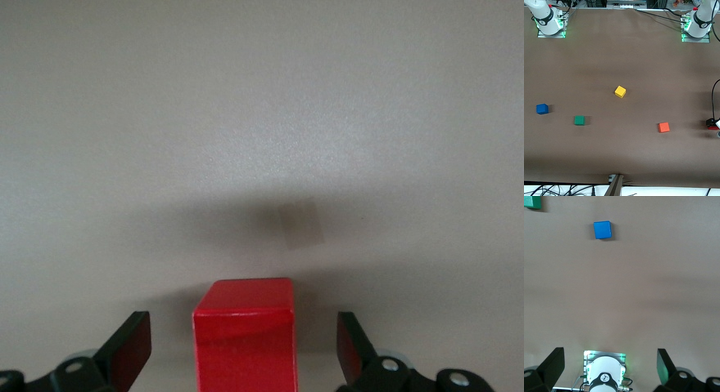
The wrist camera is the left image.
Pixel (x=348, y=18) and the block seen at (x=244, y=327): which of them is farther from the lens?
Options: pixel (x=348, y=18) | the block seen at (x=244, y=327)
=> pixel (x=348, y=18)
Find the distance between pixel (x=323, y=115) and the camera.
Options: 327 millimetres | 188 millimetres | 108 millimetres | 63 millimetres
=> 188 millimetres
depth from camera for pixel (x=139, y=299)
Options: 201 millimetres | 362 millimetres
=> 201 millimetres
